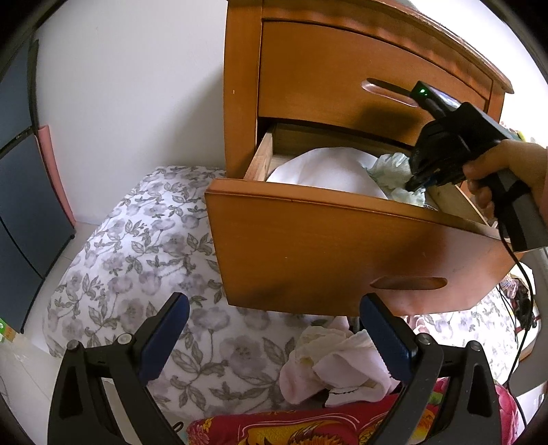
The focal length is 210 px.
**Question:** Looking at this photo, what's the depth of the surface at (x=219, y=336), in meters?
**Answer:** around 0.311 meters

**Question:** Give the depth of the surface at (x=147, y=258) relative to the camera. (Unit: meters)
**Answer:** around 0.412 meters

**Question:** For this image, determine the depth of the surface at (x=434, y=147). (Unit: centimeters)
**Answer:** around 16.7 centimeters

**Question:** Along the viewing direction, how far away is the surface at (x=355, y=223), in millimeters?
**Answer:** around 131 millimeters

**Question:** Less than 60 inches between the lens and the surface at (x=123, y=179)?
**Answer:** yes

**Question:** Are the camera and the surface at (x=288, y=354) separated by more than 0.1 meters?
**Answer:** yes

